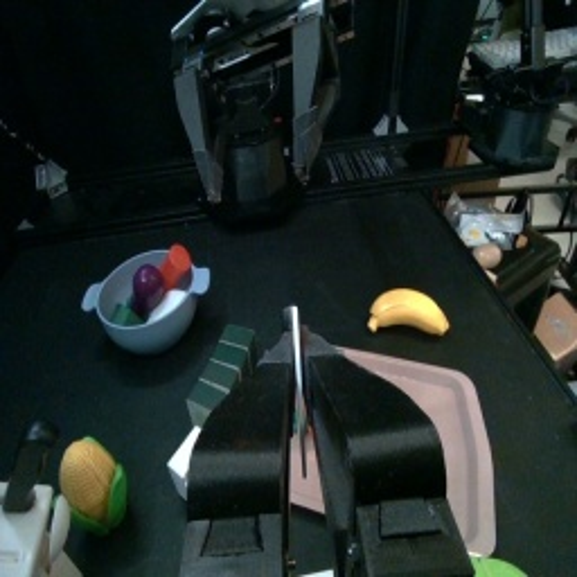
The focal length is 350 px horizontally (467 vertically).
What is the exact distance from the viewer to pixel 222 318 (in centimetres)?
46.8

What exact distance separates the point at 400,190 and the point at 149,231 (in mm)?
460

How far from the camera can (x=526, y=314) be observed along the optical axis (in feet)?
3.063

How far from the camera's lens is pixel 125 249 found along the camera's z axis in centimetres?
58.5

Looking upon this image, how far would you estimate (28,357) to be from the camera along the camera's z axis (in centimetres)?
44.2

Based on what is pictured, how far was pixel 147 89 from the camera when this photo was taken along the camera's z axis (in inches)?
29.10

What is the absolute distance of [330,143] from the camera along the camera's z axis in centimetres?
81.2

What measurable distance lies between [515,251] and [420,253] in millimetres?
436

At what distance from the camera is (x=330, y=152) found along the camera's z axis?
0.798m

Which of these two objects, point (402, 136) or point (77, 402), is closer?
point (77, 402)

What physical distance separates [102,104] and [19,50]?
0.150 metres

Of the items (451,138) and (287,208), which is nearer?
(287,208)

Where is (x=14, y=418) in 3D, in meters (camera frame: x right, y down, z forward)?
(-0.302, 0.105, 0.385)

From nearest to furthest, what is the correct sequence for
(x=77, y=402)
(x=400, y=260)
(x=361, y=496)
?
(x=361, y=496) < (x=77, y=402) < (x=400, y=260)

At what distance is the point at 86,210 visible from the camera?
68.9 centimetres

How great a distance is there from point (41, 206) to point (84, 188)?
0.086m

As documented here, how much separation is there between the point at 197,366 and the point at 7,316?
0.983 feet

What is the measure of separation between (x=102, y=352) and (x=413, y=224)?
486 mm

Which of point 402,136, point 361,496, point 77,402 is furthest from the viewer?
point 402,136

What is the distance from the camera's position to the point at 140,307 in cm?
42.4

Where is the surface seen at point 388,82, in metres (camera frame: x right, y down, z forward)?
(0.228, -0.361, 0.806)

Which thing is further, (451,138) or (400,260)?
(451,138)

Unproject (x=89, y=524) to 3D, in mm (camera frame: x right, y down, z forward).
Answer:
(-160, 140, 280)
